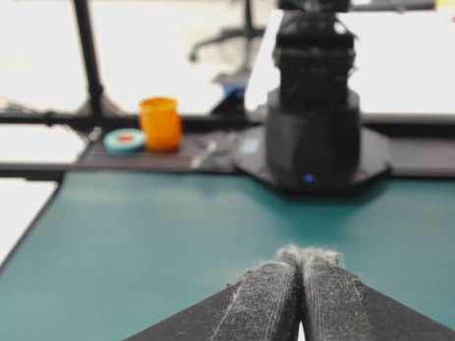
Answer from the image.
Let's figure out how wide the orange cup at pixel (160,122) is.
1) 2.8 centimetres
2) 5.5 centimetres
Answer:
2
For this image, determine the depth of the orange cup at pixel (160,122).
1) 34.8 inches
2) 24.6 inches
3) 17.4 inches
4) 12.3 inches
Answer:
1
